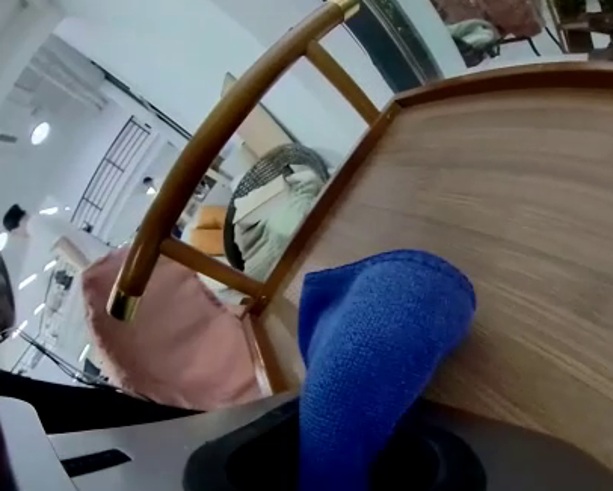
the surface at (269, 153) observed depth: 92.2 centimetres
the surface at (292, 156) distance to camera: 87.6 centimetres
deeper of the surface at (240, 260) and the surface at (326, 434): The surface at (240, 260)
